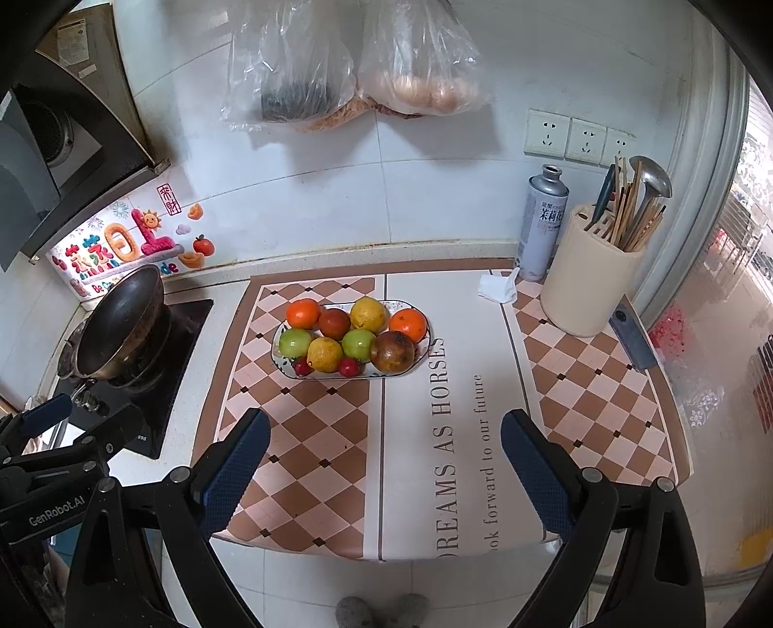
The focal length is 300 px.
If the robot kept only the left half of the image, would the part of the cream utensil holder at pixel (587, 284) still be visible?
No
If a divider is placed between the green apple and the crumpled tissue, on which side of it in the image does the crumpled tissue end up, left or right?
Right
